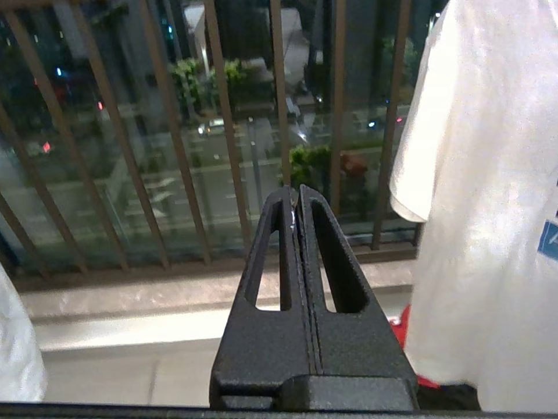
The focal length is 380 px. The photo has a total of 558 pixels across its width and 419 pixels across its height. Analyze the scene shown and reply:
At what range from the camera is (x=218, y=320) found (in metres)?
1.190

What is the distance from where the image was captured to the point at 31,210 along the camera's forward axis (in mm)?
1056

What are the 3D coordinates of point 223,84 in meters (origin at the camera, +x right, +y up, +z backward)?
(-0.130, 0.287, -0.870)

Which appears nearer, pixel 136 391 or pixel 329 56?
pixel 329 56

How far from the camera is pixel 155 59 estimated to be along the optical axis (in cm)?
81.9

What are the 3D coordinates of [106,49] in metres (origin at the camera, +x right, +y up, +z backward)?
(-0.374, 0.346, -0.802)

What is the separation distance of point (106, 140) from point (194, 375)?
78.8cm

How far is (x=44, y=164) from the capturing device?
0.965 m

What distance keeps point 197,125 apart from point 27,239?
66.7cm

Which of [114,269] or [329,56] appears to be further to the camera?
[114,269]

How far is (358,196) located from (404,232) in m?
0.202

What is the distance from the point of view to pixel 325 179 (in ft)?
3.452

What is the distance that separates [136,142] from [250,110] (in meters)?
0.302

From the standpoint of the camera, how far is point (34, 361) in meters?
0.702

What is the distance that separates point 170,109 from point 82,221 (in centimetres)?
46.6

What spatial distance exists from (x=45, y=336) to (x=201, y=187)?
0.779 meters

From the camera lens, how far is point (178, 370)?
123.4cm

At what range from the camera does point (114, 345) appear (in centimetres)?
125.2

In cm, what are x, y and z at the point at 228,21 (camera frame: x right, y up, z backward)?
(-10.8, 39.3, -79.1)

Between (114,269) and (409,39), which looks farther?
(114,269)

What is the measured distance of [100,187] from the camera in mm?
1018
